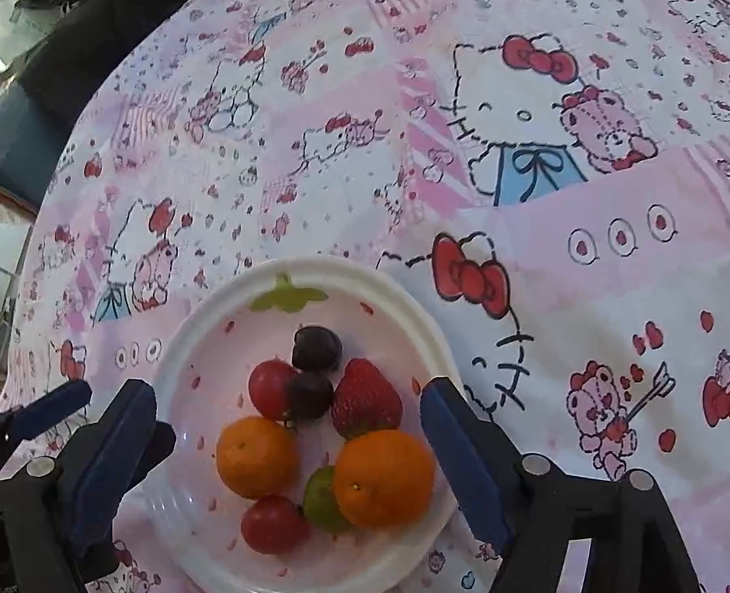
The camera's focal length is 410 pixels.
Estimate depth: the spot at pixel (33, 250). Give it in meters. 0.353 m.
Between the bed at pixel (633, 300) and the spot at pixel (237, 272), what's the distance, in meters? 0.233 m.
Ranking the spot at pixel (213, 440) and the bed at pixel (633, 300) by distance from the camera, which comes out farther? The spot at pixel (213, 440).
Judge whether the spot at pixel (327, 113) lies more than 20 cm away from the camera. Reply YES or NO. YES.
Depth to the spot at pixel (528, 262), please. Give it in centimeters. 17.7 cm.
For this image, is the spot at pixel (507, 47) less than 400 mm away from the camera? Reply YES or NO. YES.
